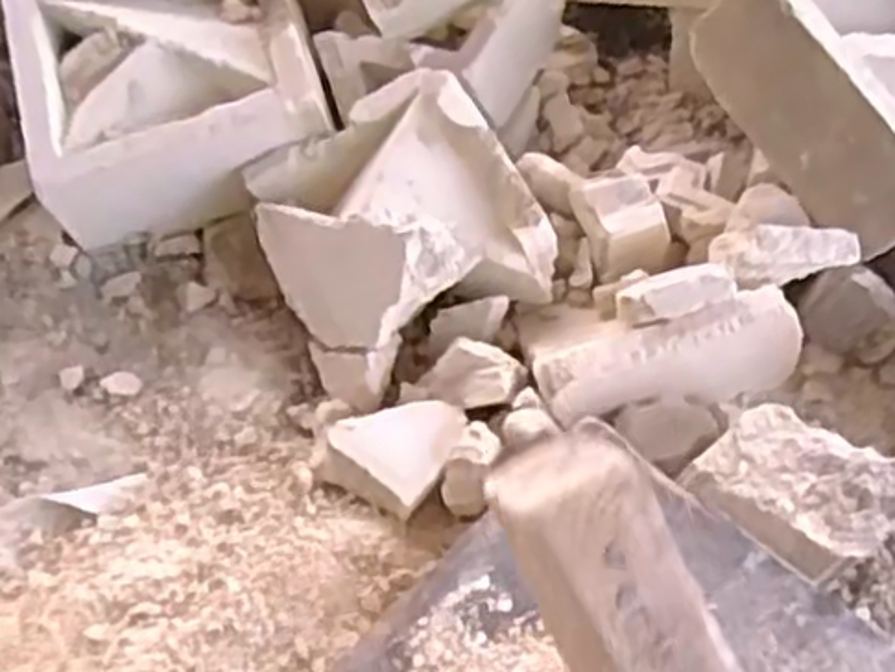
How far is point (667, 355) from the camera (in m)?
0.742
